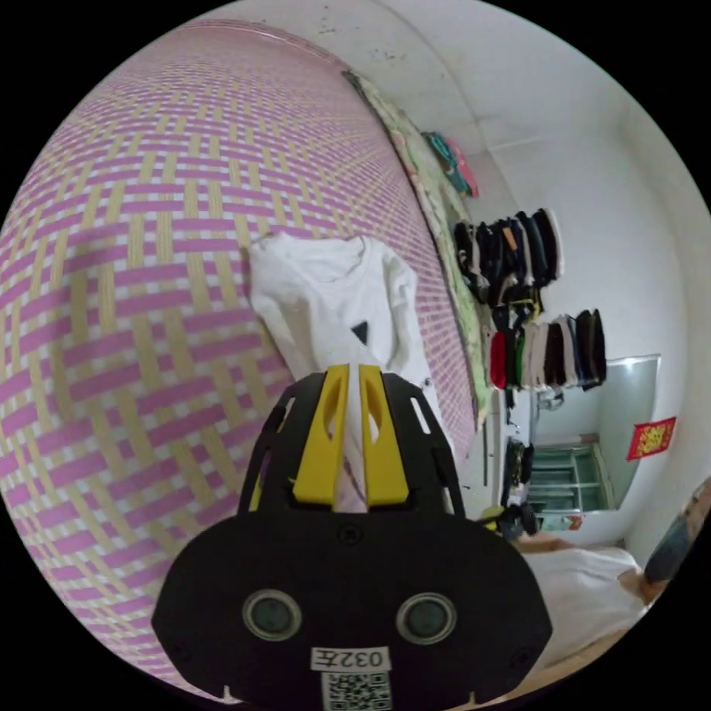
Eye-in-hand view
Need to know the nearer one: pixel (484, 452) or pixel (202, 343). pixel (202, 343)
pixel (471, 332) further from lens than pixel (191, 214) Yes.
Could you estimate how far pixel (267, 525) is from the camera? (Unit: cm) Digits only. 4.5
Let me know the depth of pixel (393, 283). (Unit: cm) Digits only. 40.2
